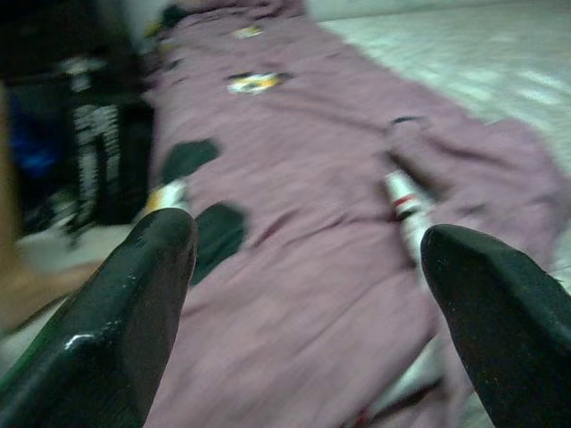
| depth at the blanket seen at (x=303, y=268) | 262 mm |
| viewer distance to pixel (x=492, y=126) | 324 mm |
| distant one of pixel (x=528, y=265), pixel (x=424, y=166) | pixel (x=424, y=166) |
